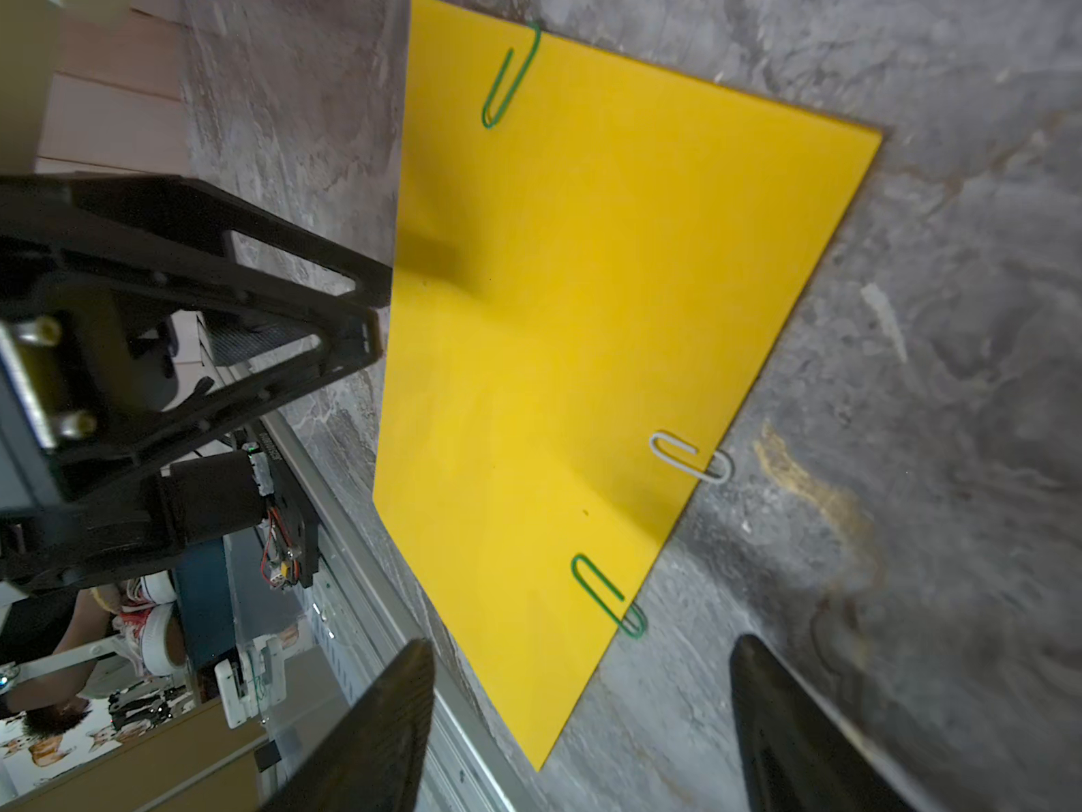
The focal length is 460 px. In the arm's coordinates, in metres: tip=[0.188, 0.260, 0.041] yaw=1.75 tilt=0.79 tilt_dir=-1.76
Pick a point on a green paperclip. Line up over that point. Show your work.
Green paperclip: pixel (633, 629)
Spot straight below the gripper: (676, 593)
Offset right in the image ≈ -0.014 m
Offset up in the image ≈ -0.017 m
Image right, in the arm's axes = (cos(yaw), sin(yaw)) = (cos(1.75), sin(1.75)) = (-0.178, 0.984)
Image up, in the arm's axes = (-sin(yaw), cos(yaw)) = (-0.984, -0.178)
Move = offset right × image right + offset up × image up = -0.014 × (-0.178, 0.984) + (-0.017) × (-0.984, -0.178) = (0.019, -0.011) m
Target = tip + move = (0.188, 0.260) + (0.019, -0.011) = (0.207, 0.249) m
Length of the move = √(0.019² + (-0.011)²) = 0.022 m
Lined up to begin with (within 0.02 m)? 0.022 ≥ 0.02, so no
